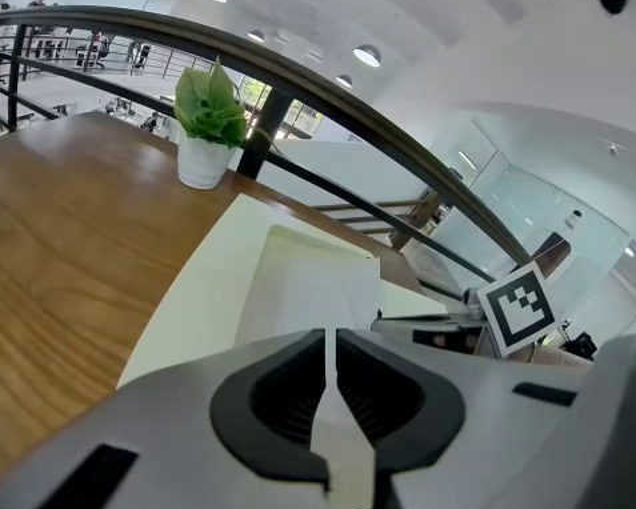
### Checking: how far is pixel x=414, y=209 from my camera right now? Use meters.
2.15 meters

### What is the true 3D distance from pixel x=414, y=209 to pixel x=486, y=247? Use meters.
1.72 meters

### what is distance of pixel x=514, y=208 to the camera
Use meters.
2.44 meters

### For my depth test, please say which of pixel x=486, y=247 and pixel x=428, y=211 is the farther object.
pixel x=486, y=247

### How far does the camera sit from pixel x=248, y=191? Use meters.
0.41 meters

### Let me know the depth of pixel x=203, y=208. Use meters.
0.30 meters

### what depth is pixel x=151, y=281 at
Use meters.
0.18 meters

